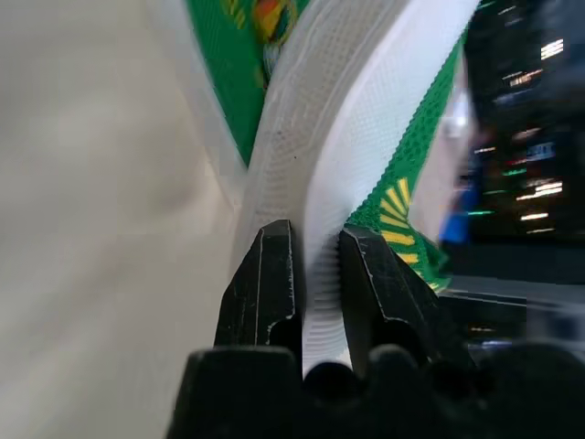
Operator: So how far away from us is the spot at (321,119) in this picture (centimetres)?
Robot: 9.1 centimetres
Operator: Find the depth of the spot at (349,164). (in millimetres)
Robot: 93 millimetres
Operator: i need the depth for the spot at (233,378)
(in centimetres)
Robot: 5.6 centimetres
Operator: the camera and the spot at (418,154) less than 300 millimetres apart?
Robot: yes
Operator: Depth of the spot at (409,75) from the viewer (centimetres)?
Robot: 9.6 centimetres
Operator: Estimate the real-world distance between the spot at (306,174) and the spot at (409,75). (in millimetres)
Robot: 39 millimetres
